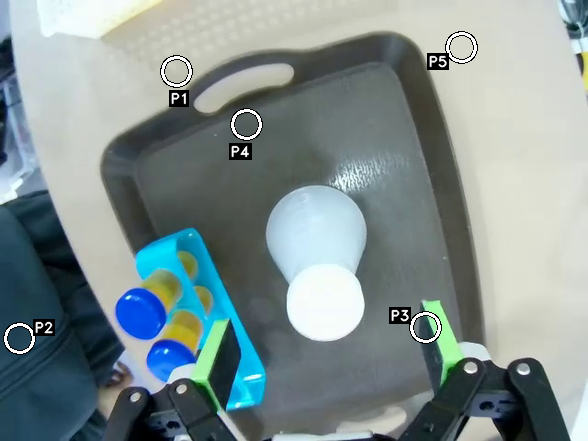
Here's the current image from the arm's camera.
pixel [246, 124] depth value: 269 millimetres
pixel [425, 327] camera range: 122 millimetres
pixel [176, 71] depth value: 259 millimetres
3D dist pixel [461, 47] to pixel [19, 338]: 534 millimetres
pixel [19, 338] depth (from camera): 255 millimetres
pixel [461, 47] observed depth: 249 millimetres
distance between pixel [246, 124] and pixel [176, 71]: 82 millimetres
